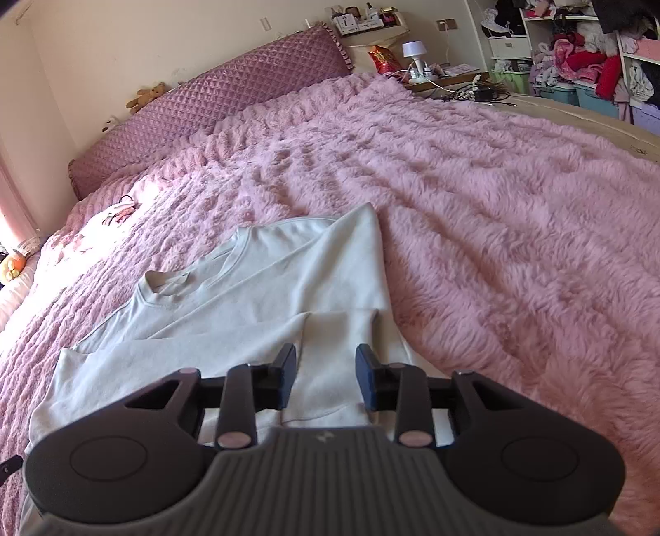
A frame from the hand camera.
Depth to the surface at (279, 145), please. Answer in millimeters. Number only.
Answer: 1031
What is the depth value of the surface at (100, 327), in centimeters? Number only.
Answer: 39
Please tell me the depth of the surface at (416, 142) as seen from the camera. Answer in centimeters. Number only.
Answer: 48
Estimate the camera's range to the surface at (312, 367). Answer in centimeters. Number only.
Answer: 20
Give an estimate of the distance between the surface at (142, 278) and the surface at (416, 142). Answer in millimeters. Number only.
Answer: 496
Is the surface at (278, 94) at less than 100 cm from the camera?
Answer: No.
